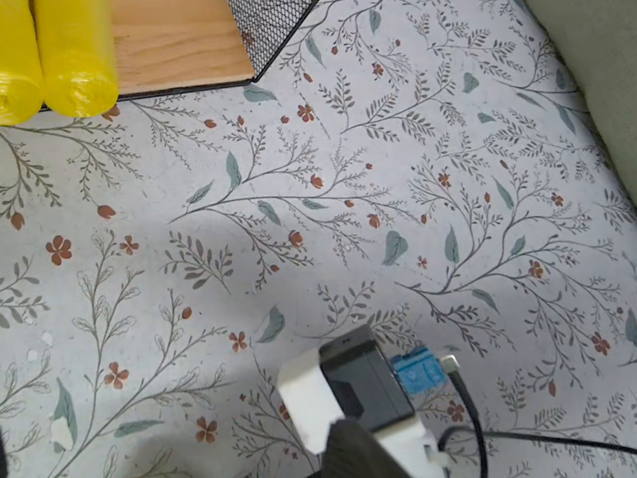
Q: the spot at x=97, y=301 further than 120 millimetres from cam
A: Yes.
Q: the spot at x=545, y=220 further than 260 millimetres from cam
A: Yes.
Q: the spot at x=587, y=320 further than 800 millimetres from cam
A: No.
